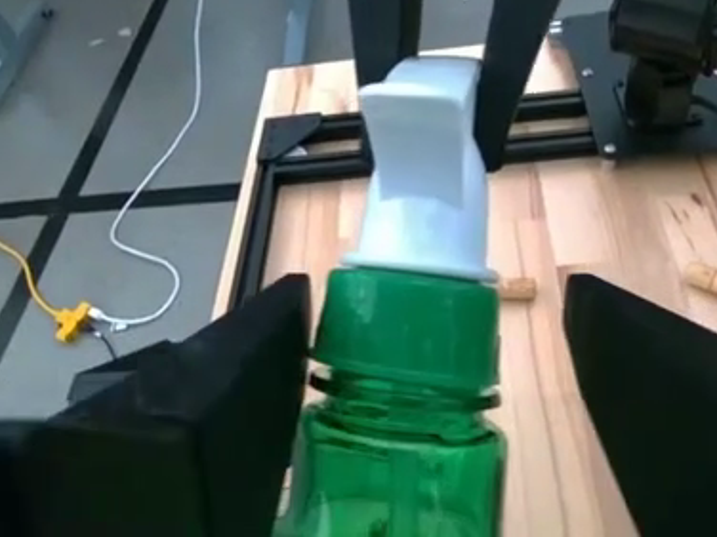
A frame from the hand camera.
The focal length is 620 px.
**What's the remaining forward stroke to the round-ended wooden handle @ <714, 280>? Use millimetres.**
316 millimeters

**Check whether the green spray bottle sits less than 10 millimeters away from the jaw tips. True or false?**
false

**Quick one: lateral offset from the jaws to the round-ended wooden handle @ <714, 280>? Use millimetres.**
234 millimeters to the right

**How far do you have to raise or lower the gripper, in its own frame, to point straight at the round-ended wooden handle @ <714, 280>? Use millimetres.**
159 millimeters down

